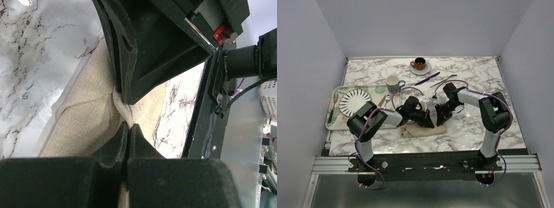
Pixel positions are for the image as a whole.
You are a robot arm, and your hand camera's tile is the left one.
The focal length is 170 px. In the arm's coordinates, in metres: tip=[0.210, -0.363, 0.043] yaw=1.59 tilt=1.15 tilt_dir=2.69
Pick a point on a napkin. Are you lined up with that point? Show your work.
Napkin: pixel (87, 125)
Going straight down, the gripper lands at: (114, 126)
Offset right in the image ≈ -0.034 m
Offset up in the image ≈ 0.003 m
Image right, in the arm's axes = (cos(yaw), sin(yaw)) = (cos(1.59), sin(1.59)) = (-0.019, 1.000)
Image up, in the arm's axes = (-sin(yaw), cos(yaw)) = (-1.000, -0.019)
Move = offset right × image right + offset up × image up = -0.034 × (-0.019, 1.000) + 0.003 × (-1.000, -0.019) = (-0.002, -0.034) m
New position = tip + move = (0.210, -0.363) + (-0.002, -0.034) = (0.208, -0.397) m
Length of the move = √((-0.002)² + (-0.034)²) = 0.034 m
Lined up (within 0.02 m)? 0.034 ≥ 0.02, so no
